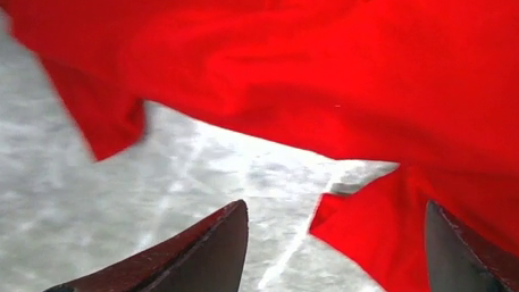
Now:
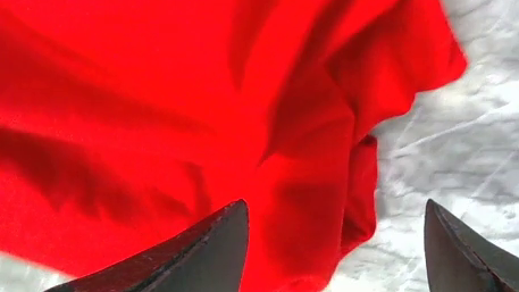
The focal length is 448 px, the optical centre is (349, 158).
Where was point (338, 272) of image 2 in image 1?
hidden
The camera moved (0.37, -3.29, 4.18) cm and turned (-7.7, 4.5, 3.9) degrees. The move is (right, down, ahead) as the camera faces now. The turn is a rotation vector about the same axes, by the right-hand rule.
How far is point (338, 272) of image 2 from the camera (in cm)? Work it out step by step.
In image 1: hidden, so can't triangulate
Depth by eye ≈ 21.7 cm
